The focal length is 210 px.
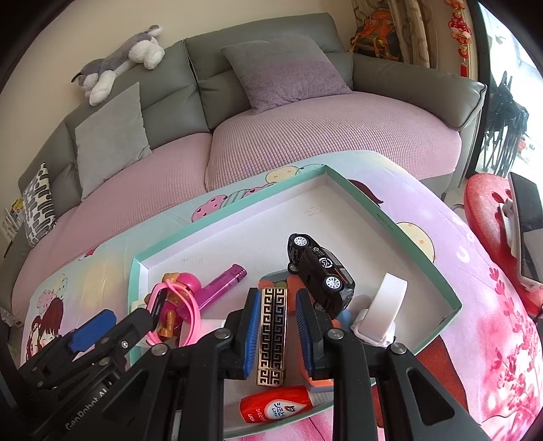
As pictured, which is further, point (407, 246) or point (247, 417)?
point (407, 246)

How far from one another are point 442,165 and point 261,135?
1.815 feet

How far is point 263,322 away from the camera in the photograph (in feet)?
0.482

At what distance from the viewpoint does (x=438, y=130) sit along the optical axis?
418mm

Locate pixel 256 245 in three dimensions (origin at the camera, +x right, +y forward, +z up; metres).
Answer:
(-0.022, 0.238, -0.006)

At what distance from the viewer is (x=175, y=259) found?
254mm

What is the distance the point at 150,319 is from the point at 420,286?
231 mm

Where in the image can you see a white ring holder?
[381,313]

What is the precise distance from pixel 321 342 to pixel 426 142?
602 mm

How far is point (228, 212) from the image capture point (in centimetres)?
25.5

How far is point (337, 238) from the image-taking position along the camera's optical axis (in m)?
0.217

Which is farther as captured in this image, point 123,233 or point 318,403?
point 123,233

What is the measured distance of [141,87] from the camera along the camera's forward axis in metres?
0.602

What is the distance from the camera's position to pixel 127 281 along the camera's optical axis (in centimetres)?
25.4

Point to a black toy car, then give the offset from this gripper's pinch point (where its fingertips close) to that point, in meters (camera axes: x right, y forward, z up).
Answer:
(321, 271), offset (0.031, 0.012, 0.014)

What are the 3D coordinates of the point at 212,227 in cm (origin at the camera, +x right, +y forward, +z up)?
(-8.0, 25.9, 1.5)

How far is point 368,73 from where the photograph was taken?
0.655 meters

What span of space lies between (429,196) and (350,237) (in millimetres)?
150

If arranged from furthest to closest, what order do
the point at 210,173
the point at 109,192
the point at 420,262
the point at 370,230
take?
the point at 109,192 → the point at 210,173 → the point at 370,230 → the point at 420,262

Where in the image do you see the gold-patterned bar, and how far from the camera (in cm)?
(271, 333), 14.3 cm
